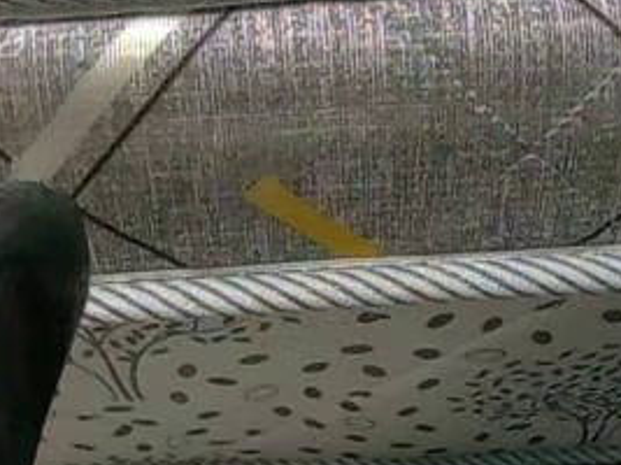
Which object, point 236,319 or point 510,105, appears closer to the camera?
point 510,105

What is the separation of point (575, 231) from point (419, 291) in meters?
0.04

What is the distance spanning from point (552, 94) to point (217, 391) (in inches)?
5.09

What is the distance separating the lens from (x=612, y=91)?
0.19 m

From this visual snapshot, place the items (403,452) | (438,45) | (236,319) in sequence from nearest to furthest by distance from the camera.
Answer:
(438,45) < (236,319) < (403,452)

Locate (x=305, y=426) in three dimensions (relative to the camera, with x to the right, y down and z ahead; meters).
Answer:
(-0.001, 0.059, 0.293)

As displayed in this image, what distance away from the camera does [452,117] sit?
19.2 centimetres

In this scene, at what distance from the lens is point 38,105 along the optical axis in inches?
7.52

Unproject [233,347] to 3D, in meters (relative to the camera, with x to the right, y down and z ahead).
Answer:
(-0.019, 0.029, 0.242)

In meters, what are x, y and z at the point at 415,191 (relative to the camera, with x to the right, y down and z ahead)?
(0.022, -0.009, 0.202)

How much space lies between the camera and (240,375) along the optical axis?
257 mm

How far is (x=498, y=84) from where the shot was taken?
7.44 inches

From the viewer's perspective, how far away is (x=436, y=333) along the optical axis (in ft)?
0.79

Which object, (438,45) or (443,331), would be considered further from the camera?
(443,331)

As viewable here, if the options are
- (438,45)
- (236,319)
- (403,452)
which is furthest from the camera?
(403,452)

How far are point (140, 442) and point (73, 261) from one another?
213mm

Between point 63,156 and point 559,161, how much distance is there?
0.338 feet

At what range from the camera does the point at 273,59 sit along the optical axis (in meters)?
0.19

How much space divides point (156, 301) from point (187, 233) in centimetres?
2.2

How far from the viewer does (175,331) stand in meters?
0.23

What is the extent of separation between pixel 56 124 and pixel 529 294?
0.11 m

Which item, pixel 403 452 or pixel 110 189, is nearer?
pixel 110 189

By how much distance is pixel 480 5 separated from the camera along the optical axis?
18.5 centimetres
